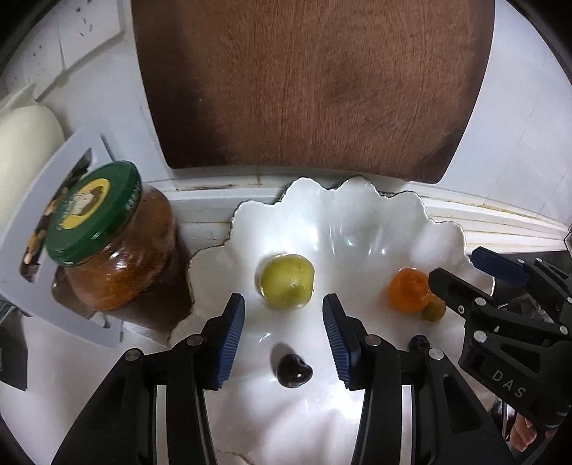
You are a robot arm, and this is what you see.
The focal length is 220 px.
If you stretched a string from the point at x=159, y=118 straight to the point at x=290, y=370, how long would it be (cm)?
22.2cm.
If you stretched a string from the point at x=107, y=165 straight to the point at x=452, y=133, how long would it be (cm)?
27.3cm.
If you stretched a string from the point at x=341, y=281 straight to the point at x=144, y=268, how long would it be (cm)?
17.7cm.
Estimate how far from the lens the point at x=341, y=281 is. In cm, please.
21.4cm.
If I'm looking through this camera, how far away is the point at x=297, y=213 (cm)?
21.0cm.
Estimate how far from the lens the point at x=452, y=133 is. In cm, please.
12.9cm.
